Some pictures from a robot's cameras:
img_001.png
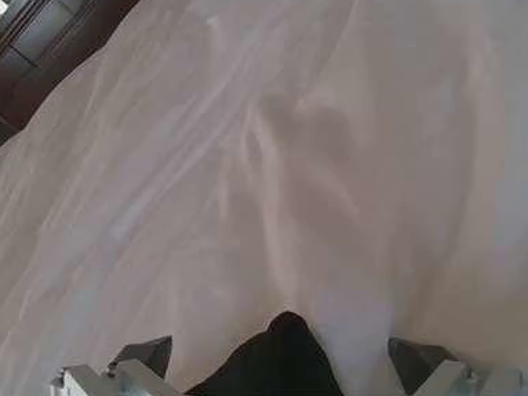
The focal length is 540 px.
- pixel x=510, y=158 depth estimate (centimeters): 20.2
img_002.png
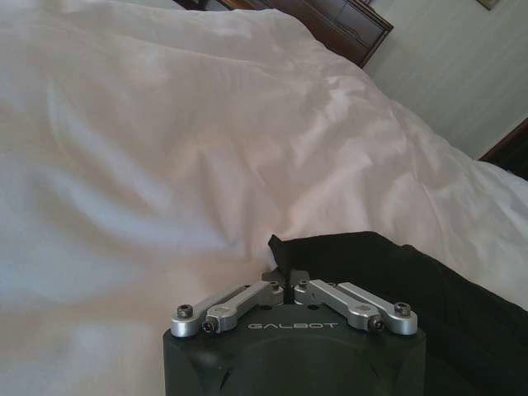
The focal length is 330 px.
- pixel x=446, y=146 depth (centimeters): 109.2
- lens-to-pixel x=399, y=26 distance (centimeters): 285.4
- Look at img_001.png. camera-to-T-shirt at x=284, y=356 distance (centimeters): 21.3
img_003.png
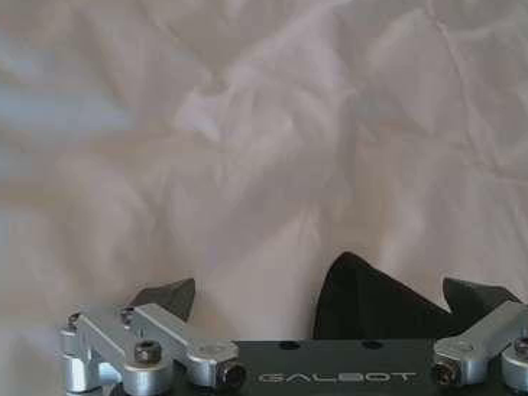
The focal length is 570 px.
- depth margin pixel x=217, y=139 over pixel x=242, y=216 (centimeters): 3.8
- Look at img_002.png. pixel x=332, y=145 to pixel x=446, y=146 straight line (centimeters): 83.7
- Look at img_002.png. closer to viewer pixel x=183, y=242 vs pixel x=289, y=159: pixel x=183, y=242
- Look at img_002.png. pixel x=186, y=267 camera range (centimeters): 18.4
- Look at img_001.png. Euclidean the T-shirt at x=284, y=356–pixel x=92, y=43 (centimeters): 296.4
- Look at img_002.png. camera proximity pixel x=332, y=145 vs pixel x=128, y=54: pixel x=128, y=54
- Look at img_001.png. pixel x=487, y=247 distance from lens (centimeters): 18.6
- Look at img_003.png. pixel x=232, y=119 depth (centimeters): 29.5
